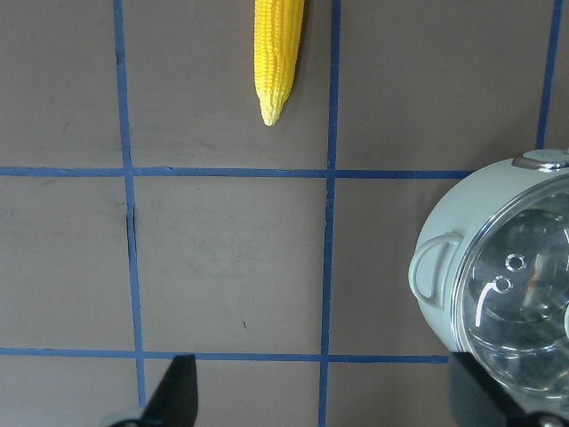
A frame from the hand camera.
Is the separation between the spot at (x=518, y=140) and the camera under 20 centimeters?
No.
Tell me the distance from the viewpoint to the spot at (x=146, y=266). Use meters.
The camera is 0.511 meters from the spot at (x=146, y=266).
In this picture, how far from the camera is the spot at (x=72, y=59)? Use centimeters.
I'd estimate 46.4 centimeters.
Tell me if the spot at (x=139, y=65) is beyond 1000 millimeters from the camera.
No.
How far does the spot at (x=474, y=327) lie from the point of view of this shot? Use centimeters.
43.2 centimeters, roughly.
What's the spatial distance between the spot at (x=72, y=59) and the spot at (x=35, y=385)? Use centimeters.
Looks like 42.4 centimeters.
